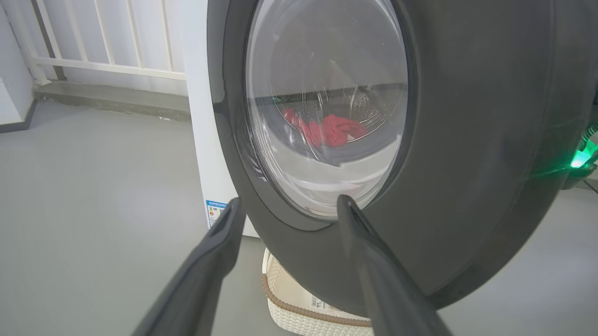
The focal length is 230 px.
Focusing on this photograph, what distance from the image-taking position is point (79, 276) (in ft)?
1.560

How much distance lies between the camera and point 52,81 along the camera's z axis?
42.54 inches

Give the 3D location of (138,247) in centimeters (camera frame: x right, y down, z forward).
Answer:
(-40.4, 17.0, 55.9)

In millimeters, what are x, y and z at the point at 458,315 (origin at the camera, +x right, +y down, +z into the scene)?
(427, 366, 595)

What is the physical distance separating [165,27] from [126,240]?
88.9 centimetres

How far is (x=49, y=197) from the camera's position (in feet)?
2.021

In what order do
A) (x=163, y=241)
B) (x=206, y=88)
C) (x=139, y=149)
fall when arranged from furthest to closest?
1. (x=139, y=149)
2. (x=163, y=241)
3. (x=206, y=88)

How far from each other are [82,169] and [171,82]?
0.585 metres

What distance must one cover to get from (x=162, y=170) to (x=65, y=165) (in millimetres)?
305

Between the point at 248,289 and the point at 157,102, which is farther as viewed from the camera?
the point at 157,102

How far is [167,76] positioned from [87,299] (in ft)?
3.112

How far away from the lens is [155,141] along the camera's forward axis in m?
0.929

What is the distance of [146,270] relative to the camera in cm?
51.9

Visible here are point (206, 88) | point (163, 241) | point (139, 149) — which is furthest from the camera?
point (139, 149)

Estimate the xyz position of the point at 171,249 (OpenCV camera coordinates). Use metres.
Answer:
(-0.326, 0.179, 0.575)

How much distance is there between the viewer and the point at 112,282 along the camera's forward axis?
0.482 meters

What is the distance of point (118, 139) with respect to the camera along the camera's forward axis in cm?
89.5

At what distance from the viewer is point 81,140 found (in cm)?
84.8

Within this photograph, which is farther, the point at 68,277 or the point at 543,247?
the point at 543,247

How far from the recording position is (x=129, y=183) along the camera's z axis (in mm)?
723

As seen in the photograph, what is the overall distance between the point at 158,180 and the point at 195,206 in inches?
7.23

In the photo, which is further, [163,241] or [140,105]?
[140,105]

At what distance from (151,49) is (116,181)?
0.654 m
